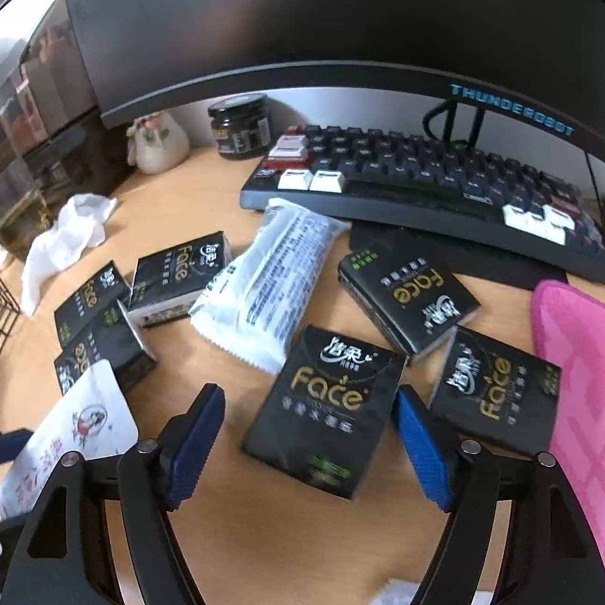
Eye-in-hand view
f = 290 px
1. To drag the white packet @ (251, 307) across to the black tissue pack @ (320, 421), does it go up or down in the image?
down
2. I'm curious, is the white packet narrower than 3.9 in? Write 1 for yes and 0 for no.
1
